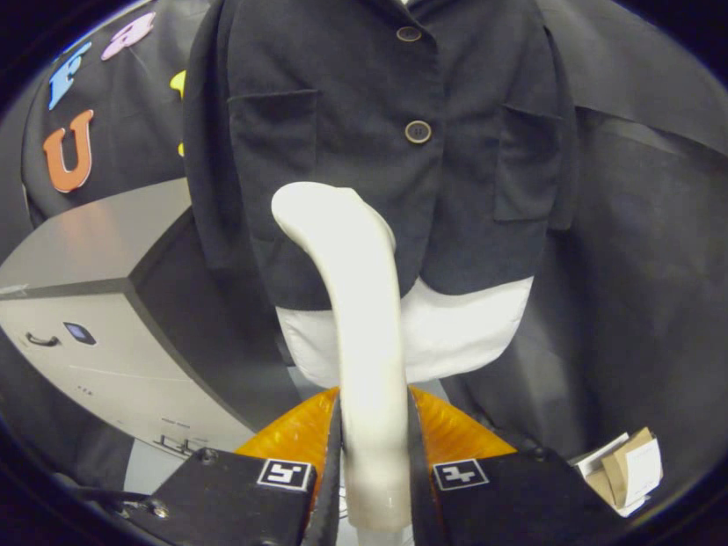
(1) Ranking the white dress form at x=465, y=330 and the dark jacket at x=373, y=115 by distance from the camera, which comes out farther?
Solution: The white dress form.
(2) So how far away from us is point x=227, y=263 in this picture? In cm, please.
Solution: 28.6 cm.
(3) How far does the white steamer at x=360, y=309 lie from the point of view of this shot? In cm, please.
Solution: 12.3 cm.
(4) Where along the depth axis is point x=201, y=338, counting from the camera? In cm, please.
Solution: 26.6 cm.
(5) What's the camera's distance to point x=202, y=345? In cm, please.
Solution: 26.5 cm.
(6) Work out how far point x=227, y=263 is from the white steamer at x=360, y=309. In cm, please.
Solution: 22.2 cm.
(7) Estimate how far from the lens point x=506, y=337 is. In cm, please.
Solution: 36.5 cm.
(8) Camera-to-point x=296, y=254 range? In cm, please.
Solution: 25.4 cm.
